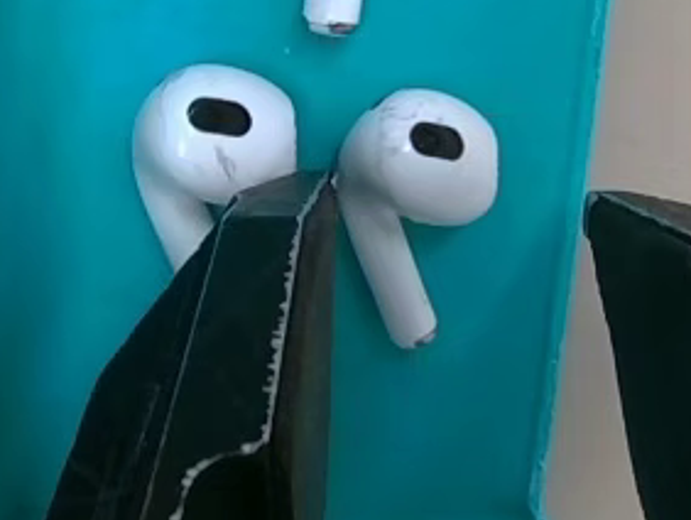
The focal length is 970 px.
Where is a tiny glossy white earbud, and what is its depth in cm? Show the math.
Pixel: (216, 126)
Edge pixels: (143, 197), (274, 86)
Size in pixels = sqrt((274 - 143)^2 + (197 - 86)^2) = 172 px
Physical size ≈ 1.8 cm
Depth = focal length * physical size / size in pixels = 970 * 1.8 / 172 = 10.2 cm
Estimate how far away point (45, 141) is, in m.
0.100
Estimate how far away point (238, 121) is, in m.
0.097
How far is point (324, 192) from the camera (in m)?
0.097
